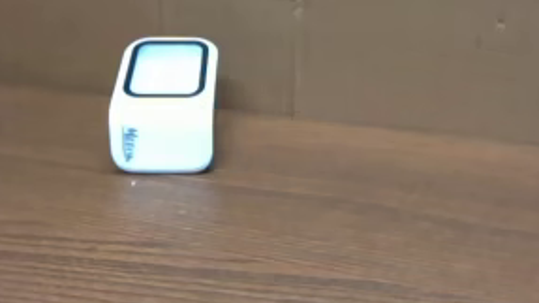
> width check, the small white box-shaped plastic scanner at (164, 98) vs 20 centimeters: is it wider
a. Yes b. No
b
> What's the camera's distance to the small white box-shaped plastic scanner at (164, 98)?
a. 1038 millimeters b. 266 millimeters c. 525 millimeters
c
